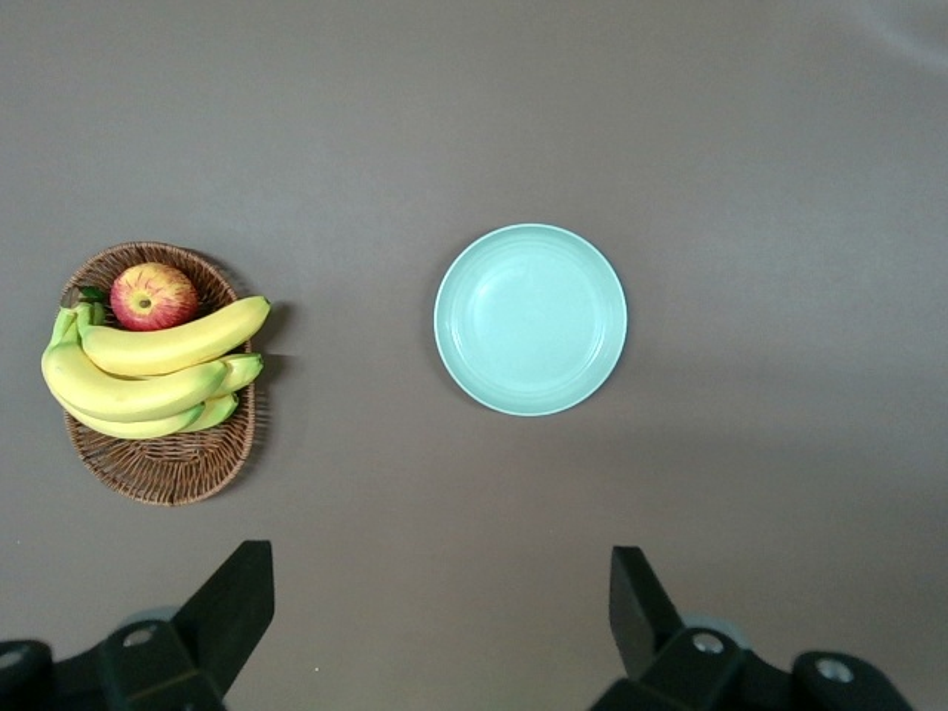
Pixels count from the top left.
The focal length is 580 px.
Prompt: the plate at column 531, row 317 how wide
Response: About 199 mm.

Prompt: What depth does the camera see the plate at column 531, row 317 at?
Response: About 614 mm.

